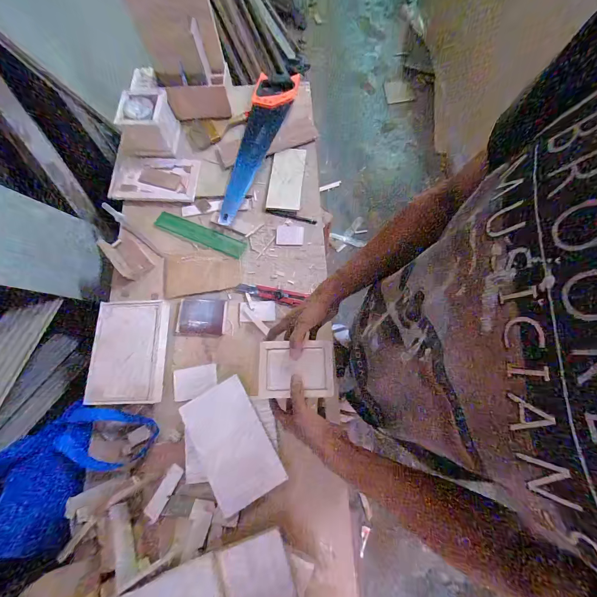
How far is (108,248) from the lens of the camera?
67.5cm

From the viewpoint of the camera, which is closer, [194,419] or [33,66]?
[194,419]

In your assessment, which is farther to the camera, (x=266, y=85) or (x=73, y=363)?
(x=266, y=85)

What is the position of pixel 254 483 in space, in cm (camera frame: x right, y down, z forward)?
(-8.4, 35.5, 53.4)

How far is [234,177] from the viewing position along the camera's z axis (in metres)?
0.759

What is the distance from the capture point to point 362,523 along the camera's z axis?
538 millimetres

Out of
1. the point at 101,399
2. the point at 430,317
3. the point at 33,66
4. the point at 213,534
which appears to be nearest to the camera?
the point at 430,317

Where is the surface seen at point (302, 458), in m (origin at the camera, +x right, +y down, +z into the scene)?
(0.008, 0.323, 0.562)

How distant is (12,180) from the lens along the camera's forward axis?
28.65 inches

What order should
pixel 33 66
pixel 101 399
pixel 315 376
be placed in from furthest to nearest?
pixel 33 66 → pixel 101 399 → pixel 315 376

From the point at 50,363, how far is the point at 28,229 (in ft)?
1.109

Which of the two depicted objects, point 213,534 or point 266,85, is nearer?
point 213,534

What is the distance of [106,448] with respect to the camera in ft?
1.807

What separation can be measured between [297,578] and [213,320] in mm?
502

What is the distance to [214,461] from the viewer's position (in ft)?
1.830

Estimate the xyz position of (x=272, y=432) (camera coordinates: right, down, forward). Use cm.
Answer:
(-5.2, 27.3, 56.7)

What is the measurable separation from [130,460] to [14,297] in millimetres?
484

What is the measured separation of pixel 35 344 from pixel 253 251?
1.954 ft

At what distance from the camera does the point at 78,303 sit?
759 mm

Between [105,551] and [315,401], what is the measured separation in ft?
1.656

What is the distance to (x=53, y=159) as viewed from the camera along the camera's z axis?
2.579ft

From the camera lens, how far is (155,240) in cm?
70.7

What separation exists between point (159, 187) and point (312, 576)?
0.912 metres
